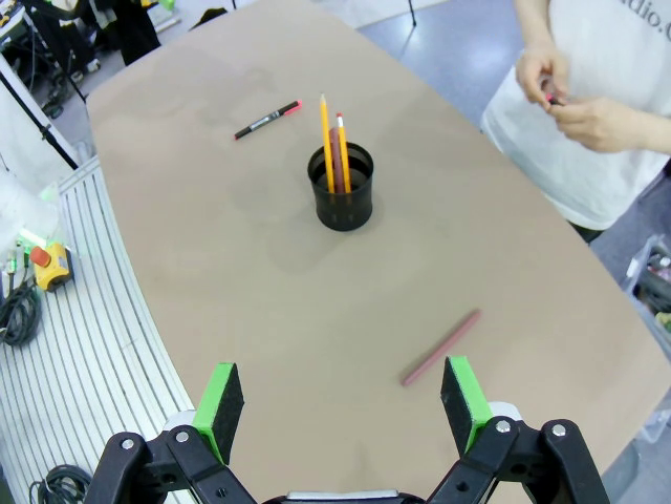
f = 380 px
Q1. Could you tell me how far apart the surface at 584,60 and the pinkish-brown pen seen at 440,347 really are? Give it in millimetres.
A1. ~492 millimetres

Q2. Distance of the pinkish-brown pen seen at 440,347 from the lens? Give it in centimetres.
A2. ~46.0 centimetres

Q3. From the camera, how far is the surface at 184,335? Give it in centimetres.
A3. ~49.3 centimetres

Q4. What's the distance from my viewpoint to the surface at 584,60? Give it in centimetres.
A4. ~44.0 centimetres

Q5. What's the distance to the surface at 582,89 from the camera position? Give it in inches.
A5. ~18.7 inches

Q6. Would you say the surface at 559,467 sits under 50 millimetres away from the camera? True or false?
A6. False

